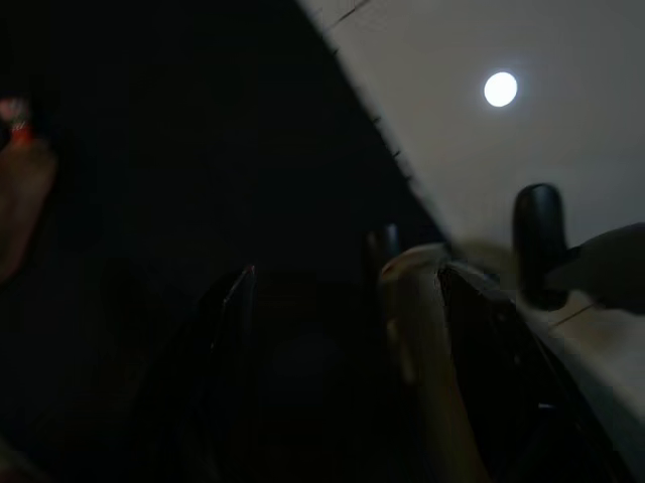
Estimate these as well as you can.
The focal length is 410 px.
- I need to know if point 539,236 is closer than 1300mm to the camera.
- Yes.
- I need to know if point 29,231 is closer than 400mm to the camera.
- No.
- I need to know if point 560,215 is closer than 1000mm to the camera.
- Yes.
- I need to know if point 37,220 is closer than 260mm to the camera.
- No.
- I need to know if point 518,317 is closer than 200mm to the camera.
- Yes.
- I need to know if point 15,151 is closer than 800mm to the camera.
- Yes.
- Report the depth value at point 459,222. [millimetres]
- 576mm from the camera.
